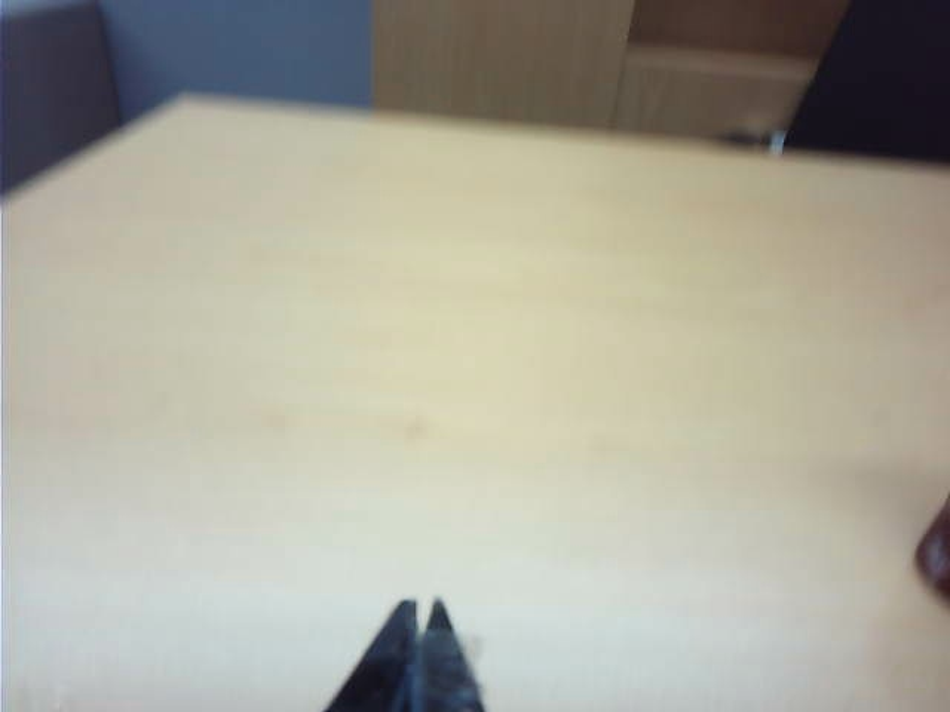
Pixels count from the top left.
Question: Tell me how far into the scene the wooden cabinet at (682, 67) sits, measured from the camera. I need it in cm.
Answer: 143.3

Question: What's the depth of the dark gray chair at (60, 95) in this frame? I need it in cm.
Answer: 171.2

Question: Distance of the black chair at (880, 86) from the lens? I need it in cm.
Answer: 129.9

